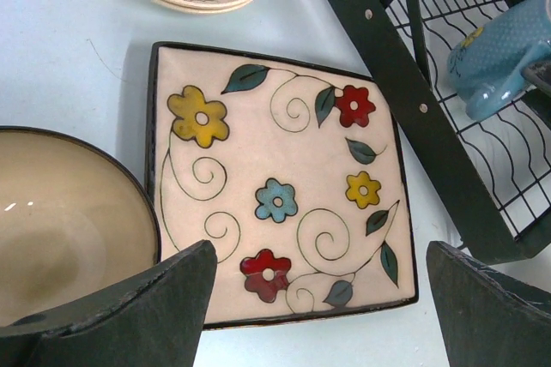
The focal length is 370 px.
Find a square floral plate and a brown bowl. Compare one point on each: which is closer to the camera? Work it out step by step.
Square floral plate: pixel (283, 180), depth ≈ 29.8 cm
Brown bowl: pixel (35, 223), depth ≈ 21.9 cm
Comparison: 21.9 < 29.8
Closer: brown bowl
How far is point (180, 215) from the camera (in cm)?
25.3
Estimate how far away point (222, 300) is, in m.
0.250
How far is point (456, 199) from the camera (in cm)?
32.6
